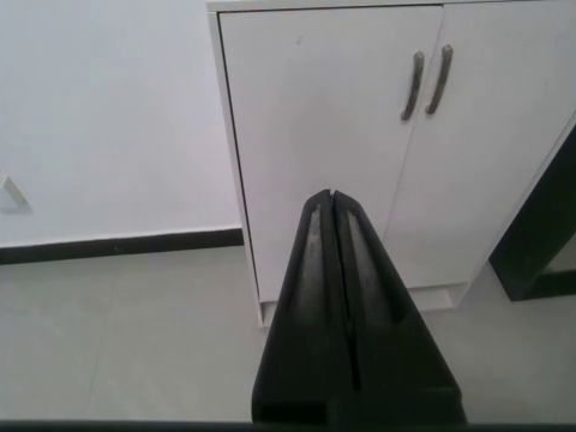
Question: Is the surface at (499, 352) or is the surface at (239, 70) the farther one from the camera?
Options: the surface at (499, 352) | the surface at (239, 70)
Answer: the surface at (499, 352)

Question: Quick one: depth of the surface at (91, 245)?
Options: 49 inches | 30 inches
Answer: 49 inches

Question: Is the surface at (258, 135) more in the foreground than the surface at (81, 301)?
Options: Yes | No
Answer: Yes

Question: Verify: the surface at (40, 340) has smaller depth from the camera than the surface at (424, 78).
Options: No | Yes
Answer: No

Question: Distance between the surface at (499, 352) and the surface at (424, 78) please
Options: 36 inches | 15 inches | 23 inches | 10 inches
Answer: 36 inches

